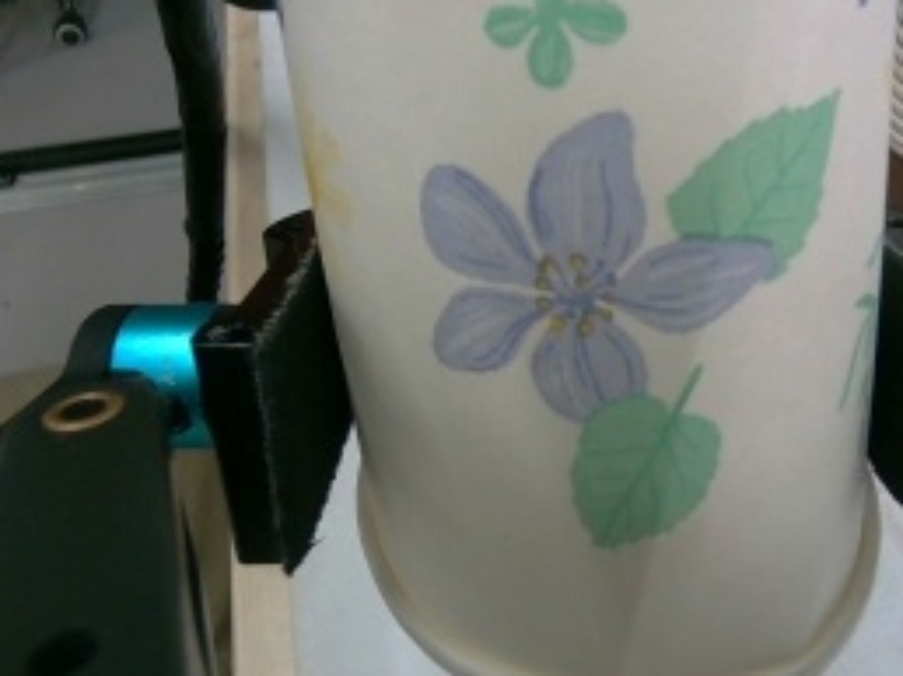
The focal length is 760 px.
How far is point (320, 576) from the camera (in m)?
0.181
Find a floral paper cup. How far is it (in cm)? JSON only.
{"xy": [586, 50], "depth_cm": 5.9}
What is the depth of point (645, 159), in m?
0.063
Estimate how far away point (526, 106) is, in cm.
6.2
